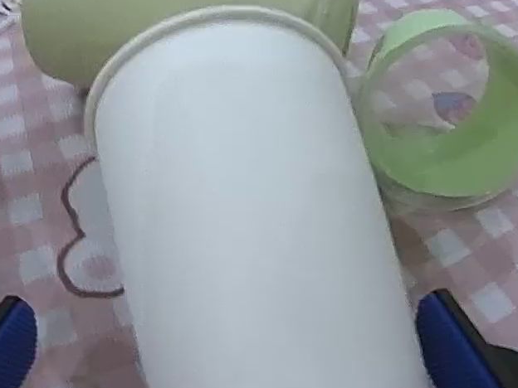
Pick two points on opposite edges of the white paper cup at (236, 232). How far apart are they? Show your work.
Physical size ≈ 5.5 cm
Endpoints: (119, 262), (378, 196)
Size in the image = sqrt((378 - 119)^2 + (262 - 196)^2) = 267 px
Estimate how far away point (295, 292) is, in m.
0.081
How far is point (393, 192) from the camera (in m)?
0.173
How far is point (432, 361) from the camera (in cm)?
9.7
